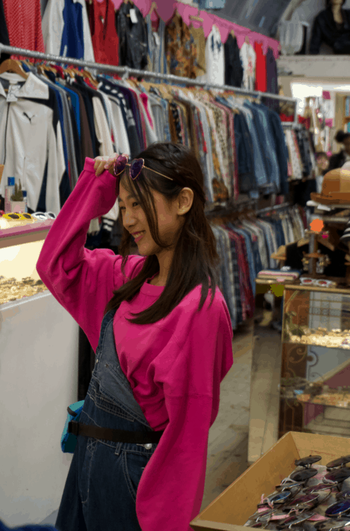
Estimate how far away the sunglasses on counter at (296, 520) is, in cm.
112.8
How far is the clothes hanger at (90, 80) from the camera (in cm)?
409.8
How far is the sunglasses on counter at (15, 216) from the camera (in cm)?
235.2
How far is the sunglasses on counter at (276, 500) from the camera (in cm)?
124.4
